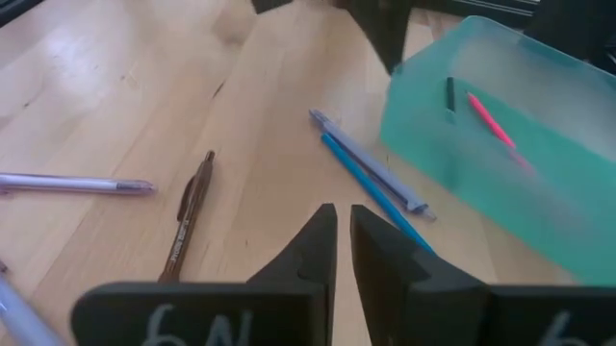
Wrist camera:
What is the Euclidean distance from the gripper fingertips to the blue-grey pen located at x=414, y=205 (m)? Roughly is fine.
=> It measures 0.15 m.
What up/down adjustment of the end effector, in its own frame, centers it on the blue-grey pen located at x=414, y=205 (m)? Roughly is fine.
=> The up/down offset of the blue-grey pen located at x=414, y=205 from the tool axis, in the gripper frame, is 0.05 m down.
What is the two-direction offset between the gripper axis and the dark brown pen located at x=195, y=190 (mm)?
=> Move 90 mm to the left and 35 mm down.
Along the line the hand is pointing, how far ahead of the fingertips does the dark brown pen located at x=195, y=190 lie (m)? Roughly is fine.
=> Roughly 0.11 m ahead of the tips.
